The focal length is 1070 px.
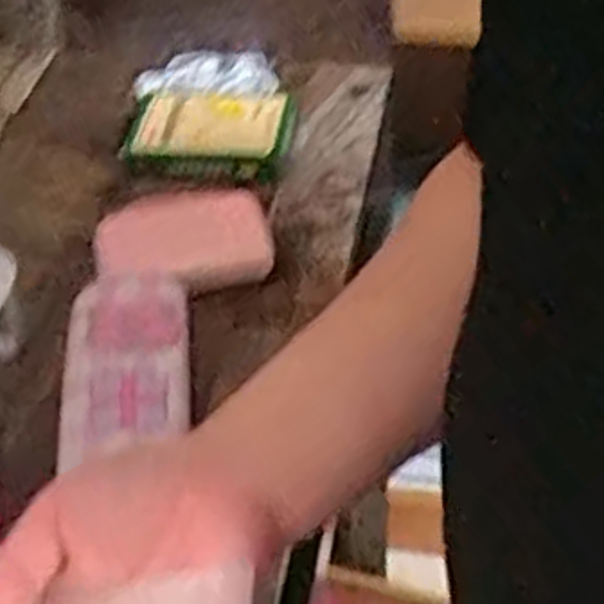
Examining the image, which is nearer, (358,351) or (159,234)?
(358,351)

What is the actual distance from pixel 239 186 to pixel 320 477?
31.5cm

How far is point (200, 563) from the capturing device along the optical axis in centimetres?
36.6

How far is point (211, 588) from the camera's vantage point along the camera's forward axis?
14.33 inches

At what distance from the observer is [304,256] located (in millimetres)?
629

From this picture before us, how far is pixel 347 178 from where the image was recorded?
678mm

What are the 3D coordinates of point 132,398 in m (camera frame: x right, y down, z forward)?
(-0.081, 0.046, 0.506)

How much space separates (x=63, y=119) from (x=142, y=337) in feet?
0.799

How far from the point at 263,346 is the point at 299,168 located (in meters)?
0.148

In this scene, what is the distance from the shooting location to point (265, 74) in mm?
754

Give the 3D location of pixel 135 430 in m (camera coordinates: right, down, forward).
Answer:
(-0.077, 0.060, 0.497)

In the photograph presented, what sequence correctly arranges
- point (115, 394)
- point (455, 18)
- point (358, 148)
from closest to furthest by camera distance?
point (115, 394)
point (358, 148)
point (455, 18)

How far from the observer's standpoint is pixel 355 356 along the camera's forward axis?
40.7cm

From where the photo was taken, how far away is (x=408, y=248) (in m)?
0.431

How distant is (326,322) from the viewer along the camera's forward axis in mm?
425

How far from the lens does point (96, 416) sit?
501 mm

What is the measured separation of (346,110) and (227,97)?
0.272 feet

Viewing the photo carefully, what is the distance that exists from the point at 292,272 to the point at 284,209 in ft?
0.173

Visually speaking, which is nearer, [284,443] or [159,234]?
[284,443]

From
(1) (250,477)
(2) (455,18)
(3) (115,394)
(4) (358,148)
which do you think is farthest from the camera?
(2) (455,18)

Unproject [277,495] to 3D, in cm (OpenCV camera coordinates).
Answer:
(-0.9, 6.7, 37.6)

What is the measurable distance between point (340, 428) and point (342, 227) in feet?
0.898

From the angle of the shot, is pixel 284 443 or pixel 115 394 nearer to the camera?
pixel 284 443
